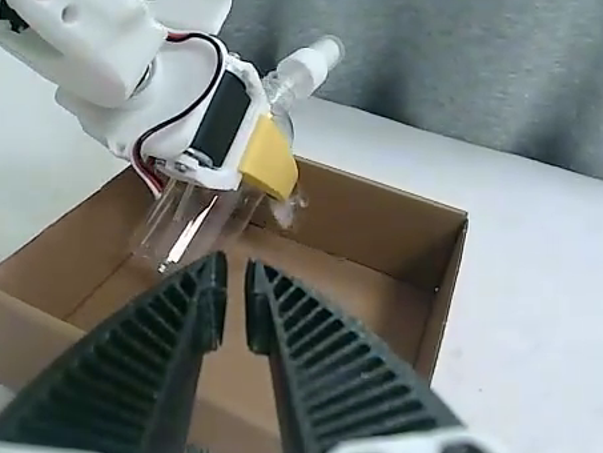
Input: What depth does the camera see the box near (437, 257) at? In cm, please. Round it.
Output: 31 cm.
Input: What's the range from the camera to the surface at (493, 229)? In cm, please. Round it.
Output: 40 cm.
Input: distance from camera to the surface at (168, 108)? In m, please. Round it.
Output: 0.21 m.
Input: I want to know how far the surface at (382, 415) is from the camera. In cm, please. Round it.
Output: 9 cm.
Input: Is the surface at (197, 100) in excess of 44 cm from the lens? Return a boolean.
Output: False
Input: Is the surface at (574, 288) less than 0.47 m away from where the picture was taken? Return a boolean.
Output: True
